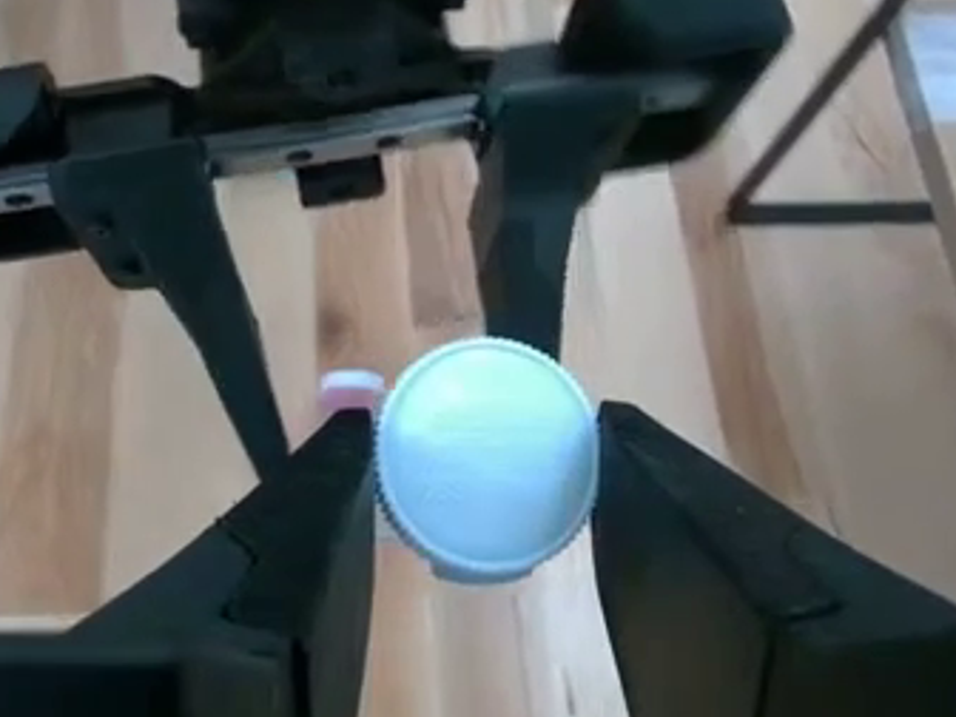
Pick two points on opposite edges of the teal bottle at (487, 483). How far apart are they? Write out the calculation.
True size ≈ 2.7 cm
Edges: (487, 337), (487, 581)
Apparent size = 581 - 337 = 244 px
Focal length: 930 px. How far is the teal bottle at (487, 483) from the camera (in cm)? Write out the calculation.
Distance from the camera = focal length × true size / apparent size = 930 × 2.7 / 244 = 10.3 cm
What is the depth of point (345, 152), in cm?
20.4
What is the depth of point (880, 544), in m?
0.383
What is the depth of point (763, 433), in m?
0.401
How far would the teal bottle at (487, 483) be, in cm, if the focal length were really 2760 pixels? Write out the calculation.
Distance from the camera = focal length × true size / apparent size = 2760 × 2.7 / 244 = 30.5 cm
